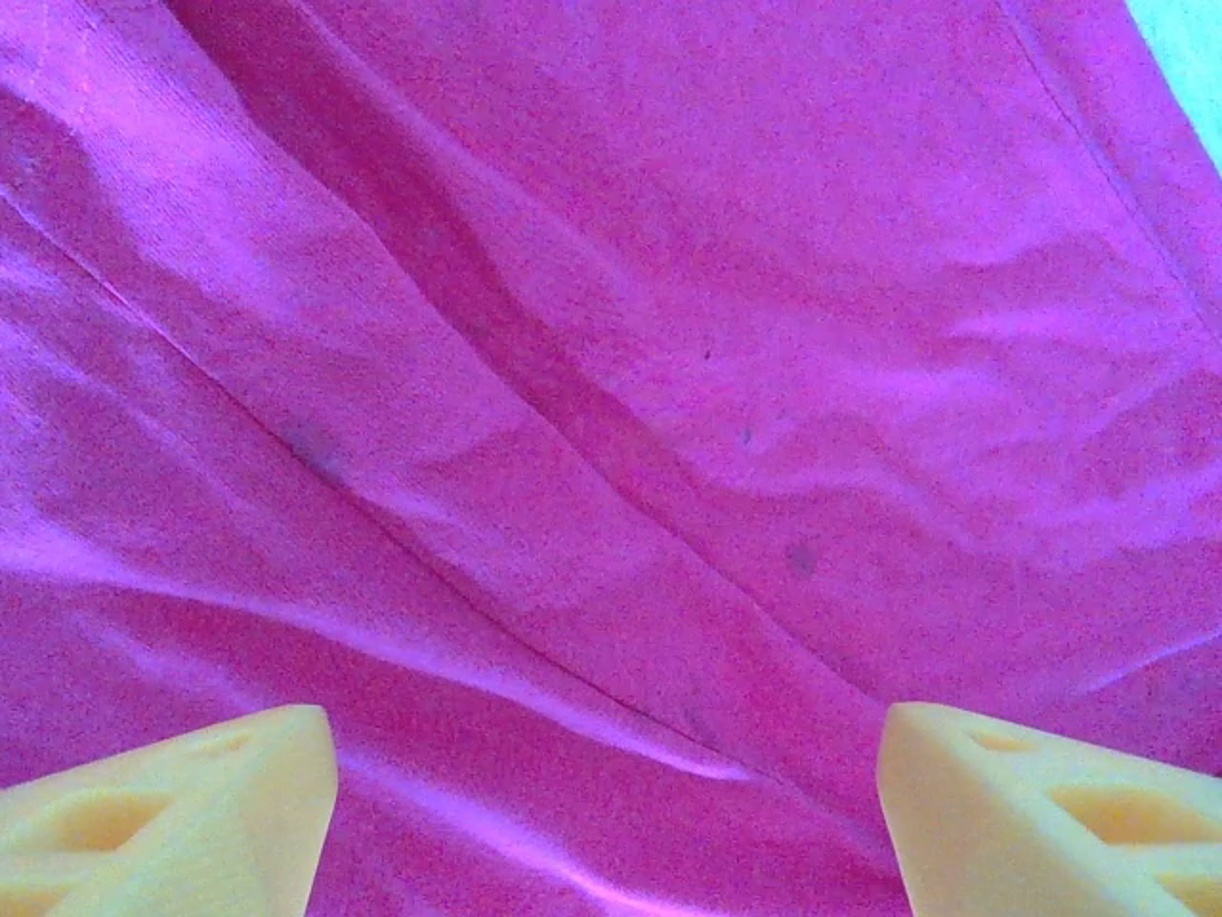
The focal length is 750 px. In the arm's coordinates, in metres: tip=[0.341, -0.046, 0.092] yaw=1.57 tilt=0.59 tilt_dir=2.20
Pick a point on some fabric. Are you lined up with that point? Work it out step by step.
Fabric: at (600, 400)
Where the gripper would land: (439, 594)
Offset right in the image ≈ 0.037 m
Offset up in the image ≈ 0.039 m
Image right, in the arm's axes = (cos(yaw), sin(yaw)) = (cos(1.57), sin(1.57)) = (0.001, 1.000)
Image up, in the arm's axes = (-sin(yaw), cos(yaw)) = (-1.000, 0.001)
Move = offset right × image right + offset up × image up = 0.037 × (0.001, 1.000) + 0.039 × (-1.000, 0.001) = (-0.039, 0.037) m
New position = tip + move = (0.341, -0.046) + (-0.039, 0.037) = (0.302, -0.009) m
Distance to move = √((-0.039)² + 0.037²) = 0.054 m
Lined up (within 0.02 m)? 0.054 ≥ 0.02, so no
